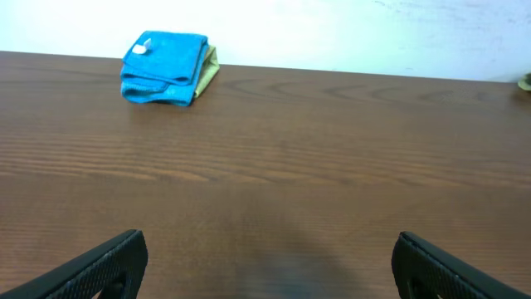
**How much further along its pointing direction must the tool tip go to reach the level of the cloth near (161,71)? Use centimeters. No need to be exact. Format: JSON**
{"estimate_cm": 37}

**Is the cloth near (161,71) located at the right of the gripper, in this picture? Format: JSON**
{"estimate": false}

